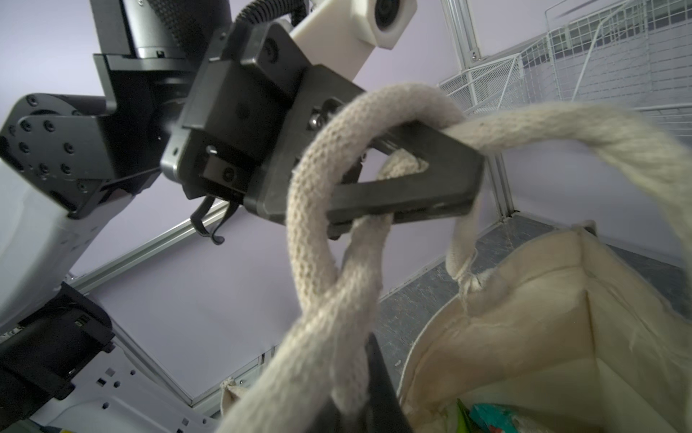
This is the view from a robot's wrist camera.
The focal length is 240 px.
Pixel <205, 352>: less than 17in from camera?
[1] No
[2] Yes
[1] No
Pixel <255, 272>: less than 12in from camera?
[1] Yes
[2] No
[2] No
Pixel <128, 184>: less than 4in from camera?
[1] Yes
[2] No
[2] No
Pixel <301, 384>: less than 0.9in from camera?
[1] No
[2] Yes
[1] No
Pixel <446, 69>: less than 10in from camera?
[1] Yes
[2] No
[2] No
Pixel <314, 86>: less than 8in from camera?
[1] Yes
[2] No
[1] Yes
